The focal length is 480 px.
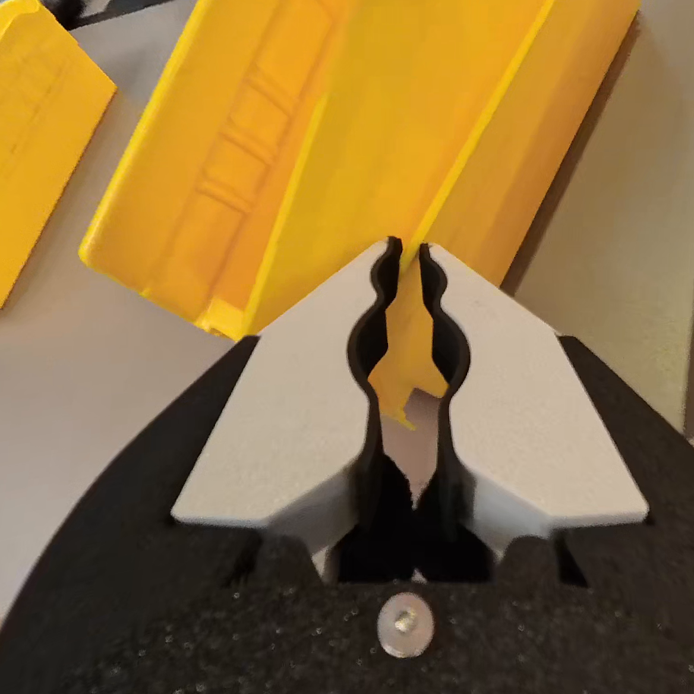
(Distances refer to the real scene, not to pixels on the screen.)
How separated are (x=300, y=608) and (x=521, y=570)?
0.026 meters

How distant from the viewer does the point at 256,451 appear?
0.254 feet

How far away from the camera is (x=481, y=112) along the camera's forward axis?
157 mm

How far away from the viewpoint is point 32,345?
16.53 inches

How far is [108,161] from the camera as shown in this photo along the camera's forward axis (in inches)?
18.88

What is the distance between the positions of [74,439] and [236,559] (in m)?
0.330

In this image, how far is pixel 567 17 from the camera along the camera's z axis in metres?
0.160

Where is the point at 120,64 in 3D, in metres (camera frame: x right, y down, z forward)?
(-0.252, -0.327, 0.556)

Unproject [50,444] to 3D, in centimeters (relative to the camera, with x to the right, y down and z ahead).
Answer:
(-19.2, 6.0, 36.3)

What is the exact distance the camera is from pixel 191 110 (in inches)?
6.87

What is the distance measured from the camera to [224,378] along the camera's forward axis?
91 millimetres

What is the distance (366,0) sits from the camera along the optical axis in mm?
117

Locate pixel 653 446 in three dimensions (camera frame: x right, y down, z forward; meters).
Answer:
(0.047, 0.015, 0.069)

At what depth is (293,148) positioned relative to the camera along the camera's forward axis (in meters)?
0.205
